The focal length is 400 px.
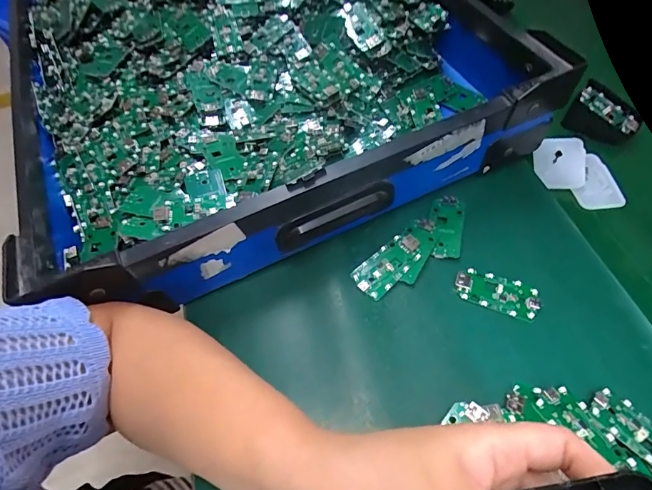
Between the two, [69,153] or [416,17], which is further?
[416,17]

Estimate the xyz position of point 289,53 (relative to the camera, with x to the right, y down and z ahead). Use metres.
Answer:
(-0.042, -0.218, 0.456)

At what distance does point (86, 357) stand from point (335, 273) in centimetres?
18.7

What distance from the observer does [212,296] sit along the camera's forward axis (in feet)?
1.112

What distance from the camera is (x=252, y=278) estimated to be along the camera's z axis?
346mm

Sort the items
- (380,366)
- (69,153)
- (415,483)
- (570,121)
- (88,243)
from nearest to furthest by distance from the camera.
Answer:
1. (415,483)
2. (380,366)
3. (88,243)
4. (69,153)
5. (570,121)

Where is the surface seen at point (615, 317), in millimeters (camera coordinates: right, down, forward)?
(216, 54, 298)

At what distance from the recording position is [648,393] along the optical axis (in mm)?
272

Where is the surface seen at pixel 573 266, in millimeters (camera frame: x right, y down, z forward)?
(200, 18, 325)

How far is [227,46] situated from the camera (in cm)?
46.2

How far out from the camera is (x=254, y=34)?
0.476 m

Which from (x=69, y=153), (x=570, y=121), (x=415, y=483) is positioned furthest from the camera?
(x=570, y=121)

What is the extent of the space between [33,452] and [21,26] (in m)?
0.539

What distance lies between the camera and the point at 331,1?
0.481 metres

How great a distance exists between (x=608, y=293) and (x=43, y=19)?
26.36 inches

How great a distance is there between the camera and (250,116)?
0.419m

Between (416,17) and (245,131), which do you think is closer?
(245,131)

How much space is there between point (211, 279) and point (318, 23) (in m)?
0.327

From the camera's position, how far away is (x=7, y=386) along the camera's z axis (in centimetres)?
18.1

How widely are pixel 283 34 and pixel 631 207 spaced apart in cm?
40.8

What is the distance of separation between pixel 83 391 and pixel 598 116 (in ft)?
1.636

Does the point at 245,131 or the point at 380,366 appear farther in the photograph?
the point at 245,131

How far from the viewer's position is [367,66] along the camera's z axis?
1.492 feet
